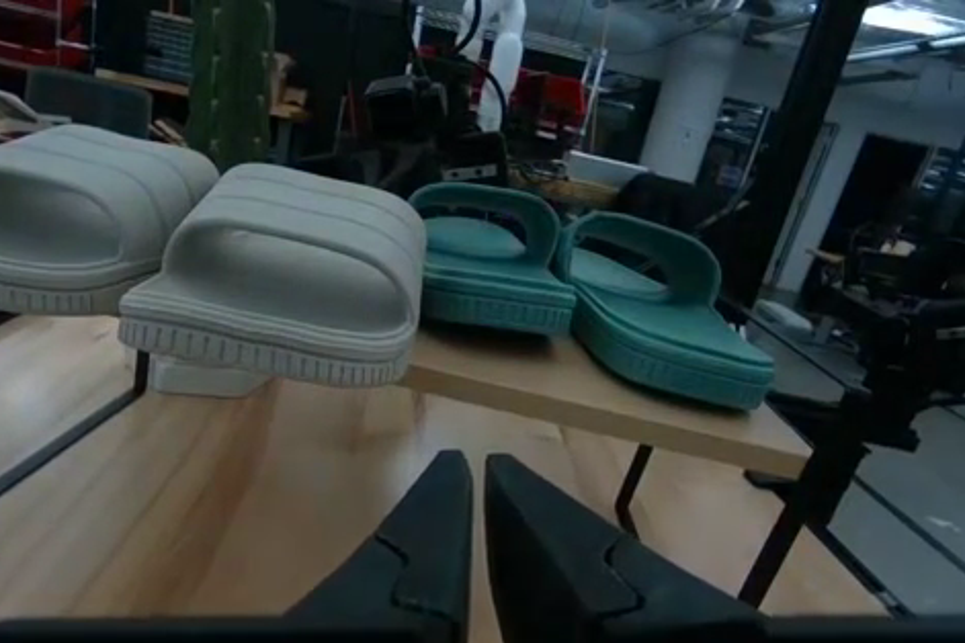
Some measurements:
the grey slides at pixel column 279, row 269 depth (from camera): 25.5 centimeters
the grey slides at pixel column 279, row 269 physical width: 10.0 centimeters
